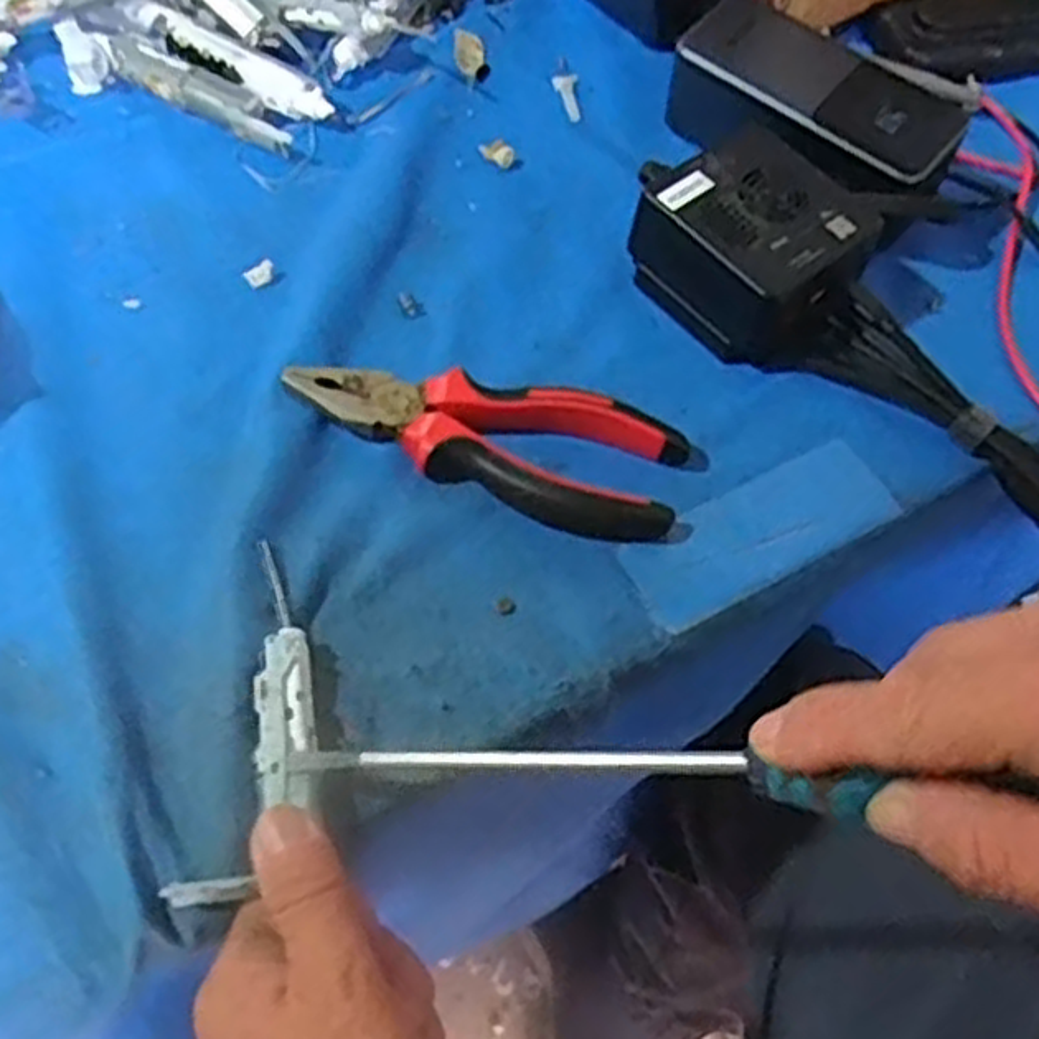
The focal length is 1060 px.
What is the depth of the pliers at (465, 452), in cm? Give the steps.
Edge pixels: (308, 402), (663, 504)
Actual span parallel to the image plane ≈ 14.5 cm
Span in the image = √((663 - 308)² + (504 - 402)²) = 369 px
Distance = focal length × actual span / span in the image = 1060 × 14.5 / 369 = 41.7 cm
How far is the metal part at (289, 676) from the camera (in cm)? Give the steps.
Edge pixels: (266, 540), (277, 806)
Actual span parallel to the image plane ≈ 9.0 cm
Span in the image = √((277 - 266)² + (806 - 540)²) = 266 px
Distance = focal length × actual span / span in the image = 1060 × 9.0 / 266 = 35.9 cm
